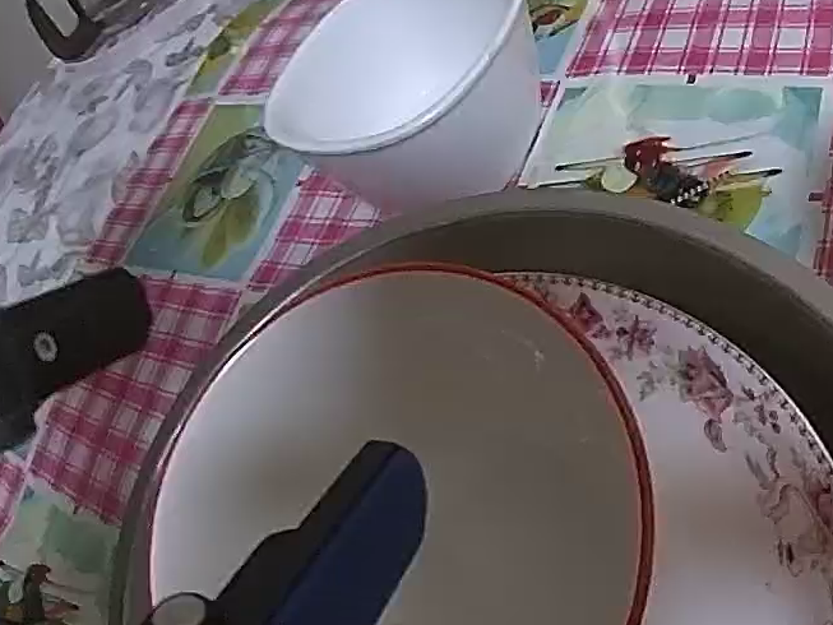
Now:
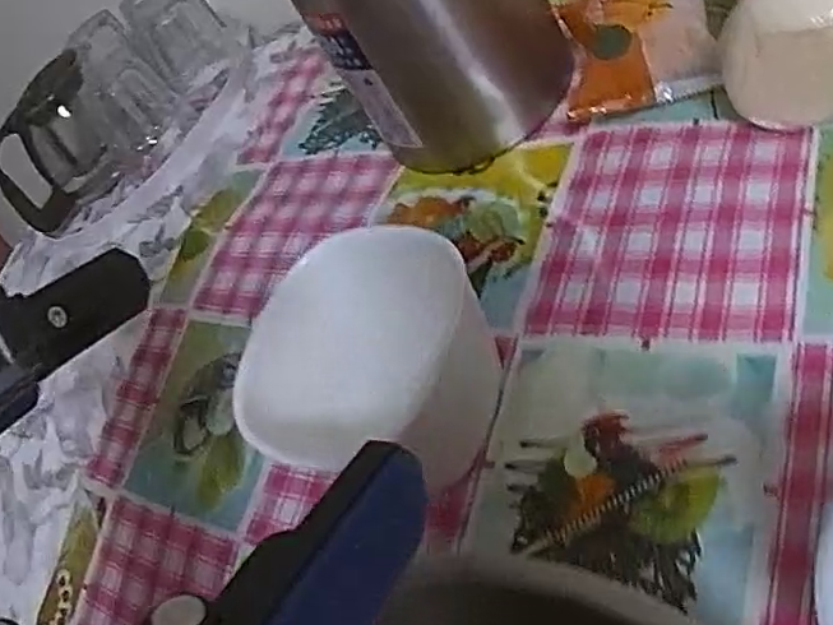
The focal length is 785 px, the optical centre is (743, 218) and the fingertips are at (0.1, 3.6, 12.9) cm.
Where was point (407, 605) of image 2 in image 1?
[433, 248]
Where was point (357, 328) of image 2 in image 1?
[401, 46]
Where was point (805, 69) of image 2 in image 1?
out of view
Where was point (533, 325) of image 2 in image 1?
[577, 70]
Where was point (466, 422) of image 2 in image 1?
[504, 145]
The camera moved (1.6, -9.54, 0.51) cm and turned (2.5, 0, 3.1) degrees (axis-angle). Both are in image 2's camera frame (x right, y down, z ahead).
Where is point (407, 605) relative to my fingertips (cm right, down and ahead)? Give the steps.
In image 1: (433, 248)
Lens distortion: too large to triangulate
Depth ≈ 20.3 cm
Right of the camera ≈ -10.3 cm
Down from the camera ≈ 11.8 cm
From the fingertips = (right, down, depth) − fingertips = (-10.3, 11.8, 20.3) − (0.1, 3.6, 12.9) = (-10.4, 8.2, 7.4) cm
If I closed now, would that point be between the fingertips? no
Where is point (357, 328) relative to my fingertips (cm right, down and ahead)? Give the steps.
In image 1: (401, 46)
Lens distortion: too large to triangulate
Depth ≈ 32.5 cm
Right of the camera ≈ -17.6 cm
Down from the camera ≈ 5.0 cm
From the fingertips = (right, down, depth) − fingertips = (-17.6, 5.0, 32.5) − (0.1, 3.6, 12.9) = (-17.7, 1.4, 19.6) cm
If I closed now, would that point be between the fingertips? no
